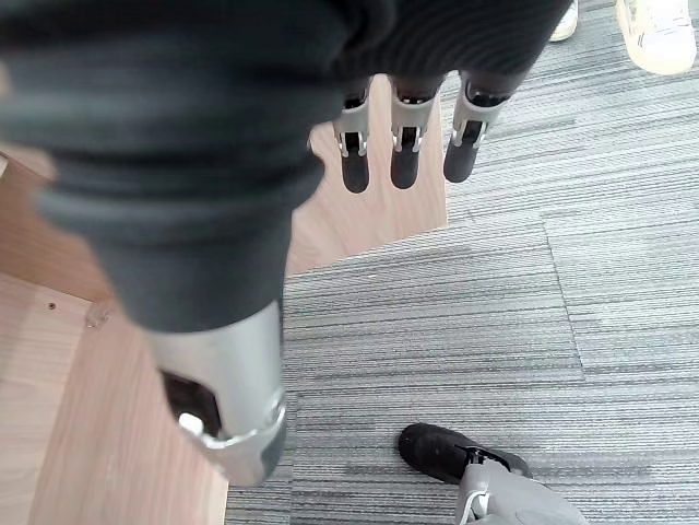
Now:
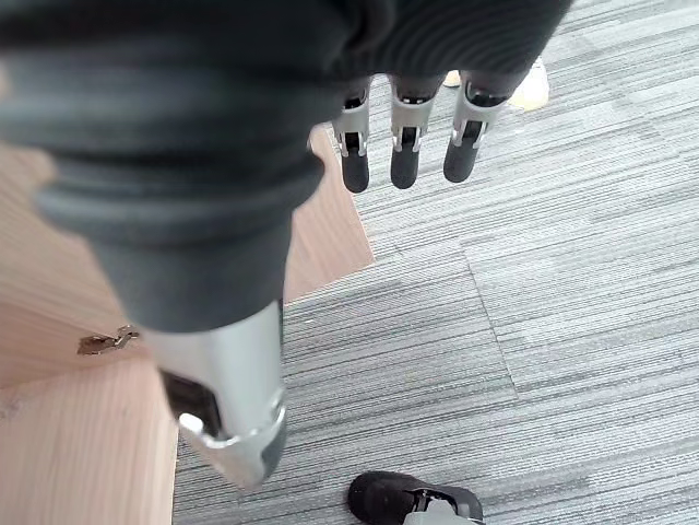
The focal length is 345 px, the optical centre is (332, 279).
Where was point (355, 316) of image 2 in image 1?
[418, 277]
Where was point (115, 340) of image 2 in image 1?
hidden
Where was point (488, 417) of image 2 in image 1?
[549, 393]
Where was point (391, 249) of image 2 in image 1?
[463, 214]
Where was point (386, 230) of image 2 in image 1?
[459, 193]
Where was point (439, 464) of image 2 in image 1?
[492, 428]
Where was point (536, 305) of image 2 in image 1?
[619, 289]
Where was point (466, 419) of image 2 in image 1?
[526, 391]
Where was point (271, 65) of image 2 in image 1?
on the gripper
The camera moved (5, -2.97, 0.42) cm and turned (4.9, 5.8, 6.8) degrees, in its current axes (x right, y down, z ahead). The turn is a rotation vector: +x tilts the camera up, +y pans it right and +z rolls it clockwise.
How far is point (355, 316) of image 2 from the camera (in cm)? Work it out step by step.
In image 1: (418, 277)
Lens distortion: small
With the camera's turn undone = (418, 277) rotated by (-4.9, -5.8, -6.8) degrees = (383, 298)
Shift in x = 383 - 355 = 28 px
Pixels from centre = 383 - 332 = 51 px
Depth = (focal length × move right - pixels from centre × move ahead) / shift = (345 × 5 - 51 × 0.42) / 28 = (1725 - 21.42) / 28 = 1703.58 / 28 = 60.8 cm
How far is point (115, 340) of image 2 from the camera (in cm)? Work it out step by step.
In image 1: hidden, so can't triangulate
Depth by eye ≈ 44.3 cm
